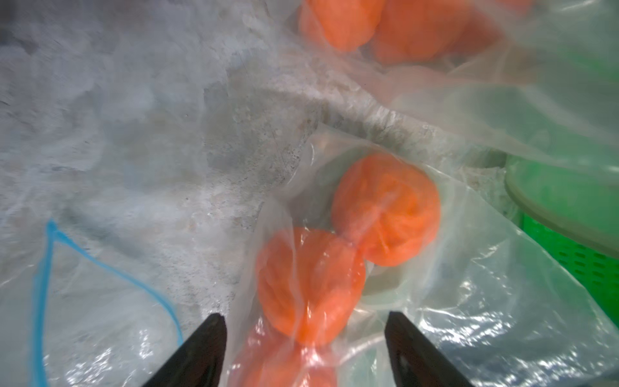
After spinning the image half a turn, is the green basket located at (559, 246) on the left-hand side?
yes
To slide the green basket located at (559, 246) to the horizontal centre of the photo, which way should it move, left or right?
left
